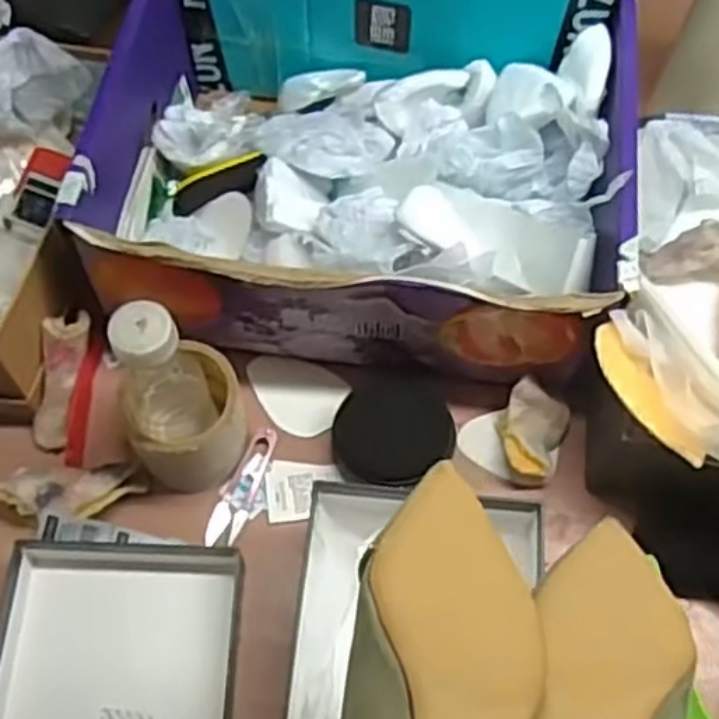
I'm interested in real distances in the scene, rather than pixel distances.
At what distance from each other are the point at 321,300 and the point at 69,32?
0.332m

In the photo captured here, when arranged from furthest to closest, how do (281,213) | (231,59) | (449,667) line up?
(231,59) > (281,213) > (449,667)

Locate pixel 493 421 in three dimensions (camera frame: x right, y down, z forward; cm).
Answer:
(10.6, 5.0, 69.6)

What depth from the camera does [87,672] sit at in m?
0.603

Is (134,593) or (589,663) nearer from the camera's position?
(589,663)

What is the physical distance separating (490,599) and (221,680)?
28.5cm

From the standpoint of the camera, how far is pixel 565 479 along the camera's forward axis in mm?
689

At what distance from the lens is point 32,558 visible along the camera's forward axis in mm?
644

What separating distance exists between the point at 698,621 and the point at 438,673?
0.385m

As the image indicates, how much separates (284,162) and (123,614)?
1.235ft

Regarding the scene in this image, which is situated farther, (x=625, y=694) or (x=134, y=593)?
(x=134, y=593)

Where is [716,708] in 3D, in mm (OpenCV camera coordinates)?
(249, 244, 602)

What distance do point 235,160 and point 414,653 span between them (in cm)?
50.9

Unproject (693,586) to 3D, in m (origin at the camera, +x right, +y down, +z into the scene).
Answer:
(0.248, 0.170, 0.648)

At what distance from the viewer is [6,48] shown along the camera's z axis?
0.723 metres

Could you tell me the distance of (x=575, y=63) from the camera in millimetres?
732

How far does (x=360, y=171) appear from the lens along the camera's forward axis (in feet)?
2.409

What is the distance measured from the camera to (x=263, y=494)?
673 mm

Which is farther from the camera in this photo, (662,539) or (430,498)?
(662,539)

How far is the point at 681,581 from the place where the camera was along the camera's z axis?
0.651m

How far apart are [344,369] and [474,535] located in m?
0.342

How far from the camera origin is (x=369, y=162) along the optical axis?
0.740m

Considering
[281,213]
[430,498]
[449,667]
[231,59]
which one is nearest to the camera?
[449,667]
